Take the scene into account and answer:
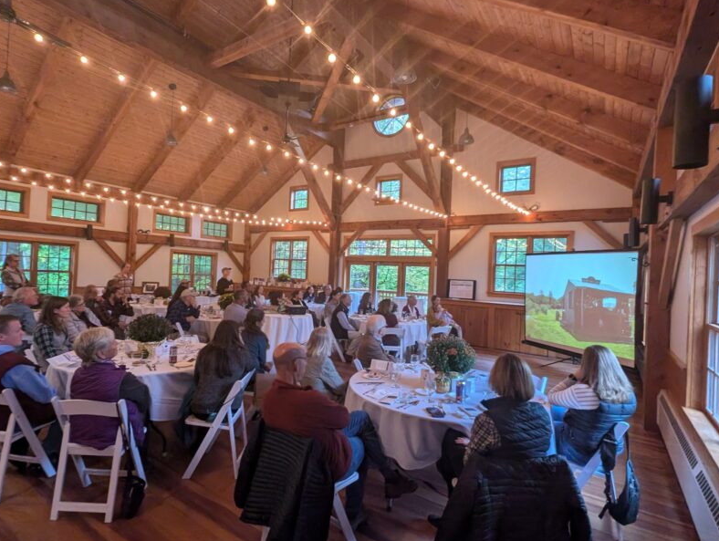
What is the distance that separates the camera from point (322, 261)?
45.3 ft

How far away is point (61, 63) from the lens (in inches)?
310

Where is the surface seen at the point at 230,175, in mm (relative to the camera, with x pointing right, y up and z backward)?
(-4304, 3135, -13266)

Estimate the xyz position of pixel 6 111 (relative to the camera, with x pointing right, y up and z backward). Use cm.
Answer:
(-764, 343, -838)

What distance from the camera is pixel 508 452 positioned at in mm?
1953

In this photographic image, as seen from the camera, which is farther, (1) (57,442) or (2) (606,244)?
(2) (606,244)

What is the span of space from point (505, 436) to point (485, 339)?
26.4ft

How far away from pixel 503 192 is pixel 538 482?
926 centimetres

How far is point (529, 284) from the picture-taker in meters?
8.35

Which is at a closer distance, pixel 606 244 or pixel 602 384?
pixel 602 384

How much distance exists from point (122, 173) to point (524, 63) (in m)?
10.8

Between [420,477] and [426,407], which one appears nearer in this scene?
[426,407]

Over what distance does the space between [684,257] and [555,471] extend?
11.0 feet

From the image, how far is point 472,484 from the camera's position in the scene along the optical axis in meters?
1.87

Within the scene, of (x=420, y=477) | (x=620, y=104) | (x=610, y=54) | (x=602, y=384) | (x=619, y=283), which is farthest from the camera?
(x=619, y=283)

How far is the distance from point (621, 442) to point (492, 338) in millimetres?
6903

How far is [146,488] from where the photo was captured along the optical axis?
299cm

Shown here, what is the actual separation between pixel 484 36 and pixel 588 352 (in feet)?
14.4

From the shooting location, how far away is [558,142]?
908 centimetres

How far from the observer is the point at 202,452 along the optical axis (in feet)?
10.4

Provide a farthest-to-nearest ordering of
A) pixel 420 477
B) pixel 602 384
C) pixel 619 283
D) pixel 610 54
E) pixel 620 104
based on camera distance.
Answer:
pixel 619 283 → pixel 620 104 → pixel 610 54 → pixel 420 477 → pixel 602 384

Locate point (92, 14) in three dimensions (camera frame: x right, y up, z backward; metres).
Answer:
(-4.37, 4.19, -6.41)

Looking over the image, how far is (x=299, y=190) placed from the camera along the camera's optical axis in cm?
1436
